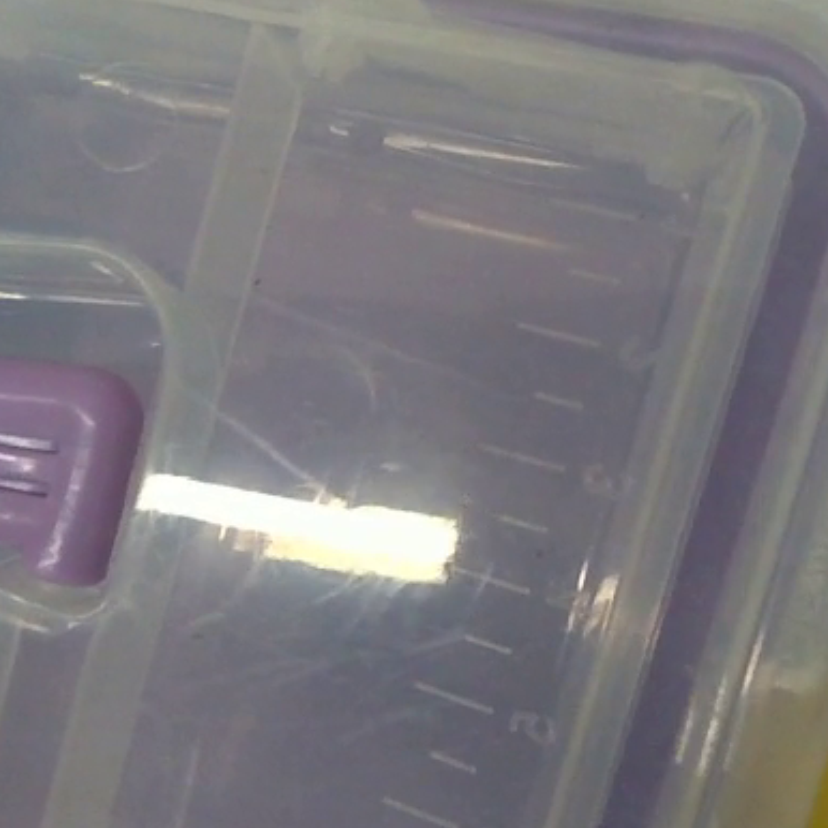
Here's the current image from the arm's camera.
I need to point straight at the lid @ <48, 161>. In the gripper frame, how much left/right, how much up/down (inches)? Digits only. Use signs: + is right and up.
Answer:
[-2.6, 1.7]
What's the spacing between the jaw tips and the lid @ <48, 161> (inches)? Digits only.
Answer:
6.8
